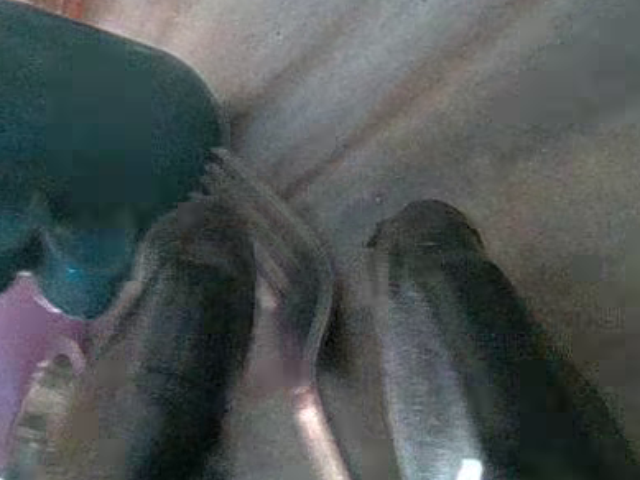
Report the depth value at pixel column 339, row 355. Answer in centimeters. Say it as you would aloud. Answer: Twelve centimetres
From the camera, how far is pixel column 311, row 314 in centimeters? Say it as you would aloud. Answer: Fourteen centimetres
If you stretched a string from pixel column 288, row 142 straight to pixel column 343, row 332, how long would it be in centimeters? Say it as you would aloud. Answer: Five centimetres
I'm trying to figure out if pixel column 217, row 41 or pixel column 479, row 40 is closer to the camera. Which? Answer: Pixel column 479, row 40
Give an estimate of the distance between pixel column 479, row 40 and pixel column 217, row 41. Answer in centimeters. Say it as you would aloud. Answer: Twelve centimetres
